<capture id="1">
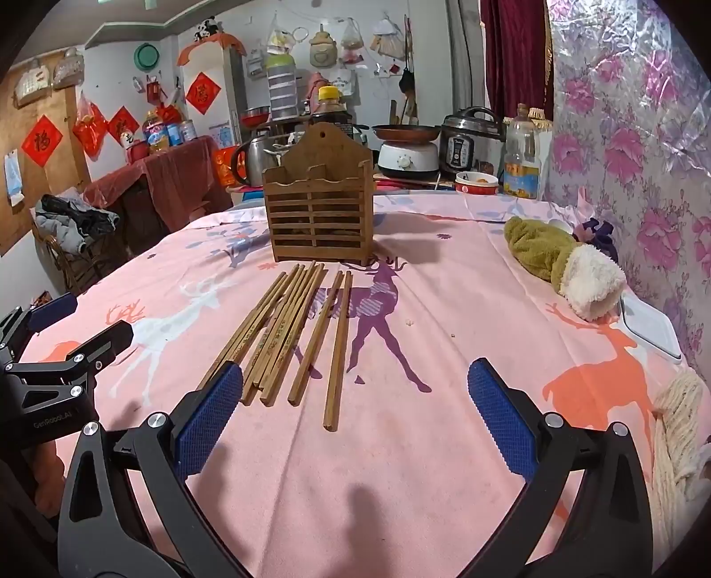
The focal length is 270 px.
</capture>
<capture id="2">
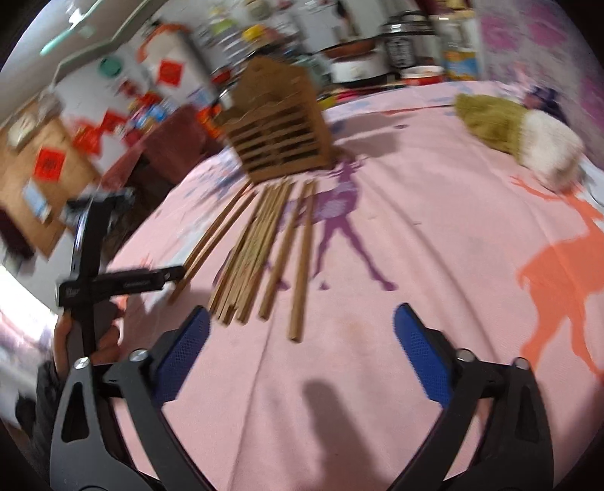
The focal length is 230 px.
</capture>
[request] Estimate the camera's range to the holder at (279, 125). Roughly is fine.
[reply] approximately 291 mm
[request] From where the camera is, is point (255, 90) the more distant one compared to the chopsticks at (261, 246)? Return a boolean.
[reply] true
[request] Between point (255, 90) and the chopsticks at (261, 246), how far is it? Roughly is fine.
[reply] approximately 258 mm
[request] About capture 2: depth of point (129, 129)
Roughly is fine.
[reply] approximately 1294 mm
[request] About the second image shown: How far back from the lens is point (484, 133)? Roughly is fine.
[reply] approximately 197 mm
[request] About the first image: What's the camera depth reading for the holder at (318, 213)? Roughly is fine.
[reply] approximately 351 mm
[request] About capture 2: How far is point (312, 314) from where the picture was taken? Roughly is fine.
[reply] approximately 160 mm
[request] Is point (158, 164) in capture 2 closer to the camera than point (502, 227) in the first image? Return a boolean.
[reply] false
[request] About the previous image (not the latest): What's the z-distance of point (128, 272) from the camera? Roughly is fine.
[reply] approximately 418 mm
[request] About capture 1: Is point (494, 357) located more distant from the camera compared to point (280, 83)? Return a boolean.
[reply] false
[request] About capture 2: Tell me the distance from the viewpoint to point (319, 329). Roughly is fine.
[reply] approximately 149 mm
